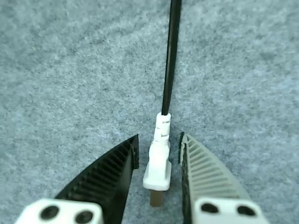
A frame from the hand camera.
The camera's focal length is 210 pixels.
Input: Could you tell me how far apart the plug at pixel 158,163 and the spot at 90,18 really are?
Output: 11.6 cm
Input: Could you tell me how far apart the spot at 95,28 and the spot at 76,206 really are?
Output: 12.8 cm
Input: Could you tell me how far apart the spot at 41,131 and the spot at 209,73 really are?
Output: 14.9 cm
Input: Could you tell me how far apart the spot at 133,83 and the spot at 88,170 really are?
Output: 8.2 cm
Input: In this picture, how far from the camera is the spot at 209,73?
Output: 15.1 cm
Input: Distance from camera: which is greater, the spot at 76,206 or the spot at 90,18?
Output: the spot at 90,18
Input: How far from the camera would you say the plug at pixel 158,163 is?
Output: 14.3 cm
